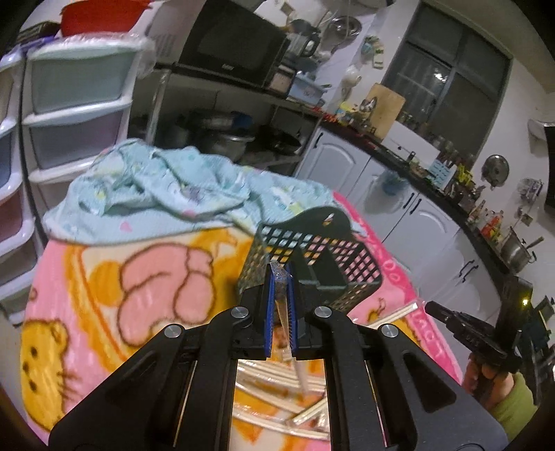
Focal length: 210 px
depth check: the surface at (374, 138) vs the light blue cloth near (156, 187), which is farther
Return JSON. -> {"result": "surface at (374, 138)"}
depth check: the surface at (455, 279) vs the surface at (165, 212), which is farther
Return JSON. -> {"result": "surface at (455, 279)"}
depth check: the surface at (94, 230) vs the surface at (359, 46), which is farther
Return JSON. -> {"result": "surface at (359, 46)"}
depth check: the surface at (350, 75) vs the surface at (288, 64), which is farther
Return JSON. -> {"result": "surface at (350, 75)"}
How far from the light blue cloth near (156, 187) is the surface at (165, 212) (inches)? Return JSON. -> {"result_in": 1.8}
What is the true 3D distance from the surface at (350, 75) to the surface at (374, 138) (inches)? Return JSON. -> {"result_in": 23.2}
